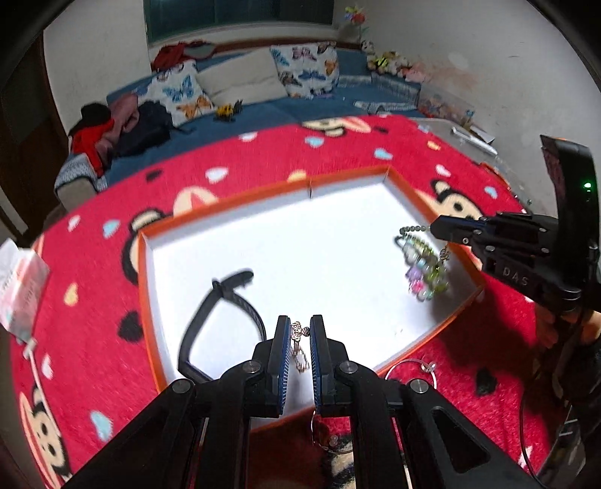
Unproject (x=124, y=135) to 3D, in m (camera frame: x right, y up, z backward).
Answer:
(-0.963, 0.686, -0.842)

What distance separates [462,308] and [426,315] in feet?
0.125

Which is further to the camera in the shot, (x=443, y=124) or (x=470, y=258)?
(x=443, y=124)

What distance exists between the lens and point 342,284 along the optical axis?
20.4 centimetres

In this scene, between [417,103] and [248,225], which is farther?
[417,103]

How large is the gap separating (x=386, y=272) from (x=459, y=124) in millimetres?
1784

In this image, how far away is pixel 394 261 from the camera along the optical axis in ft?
0.727

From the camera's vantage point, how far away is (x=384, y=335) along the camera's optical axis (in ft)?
0.593

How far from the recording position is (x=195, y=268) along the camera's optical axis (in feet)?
0.658

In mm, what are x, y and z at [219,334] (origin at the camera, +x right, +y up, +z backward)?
(-65, -58, -171)

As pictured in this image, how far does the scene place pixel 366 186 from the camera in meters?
0.281

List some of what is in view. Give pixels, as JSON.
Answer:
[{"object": "red monkey-print cloth", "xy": [94, 210]}]

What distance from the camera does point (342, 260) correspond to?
8.55 inches

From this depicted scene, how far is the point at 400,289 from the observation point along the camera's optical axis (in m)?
0.205

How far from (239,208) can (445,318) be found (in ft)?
0.770

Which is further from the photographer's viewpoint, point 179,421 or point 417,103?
point 417,103

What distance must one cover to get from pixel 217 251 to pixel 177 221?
0.165ft

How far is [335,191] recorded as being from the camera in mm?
266
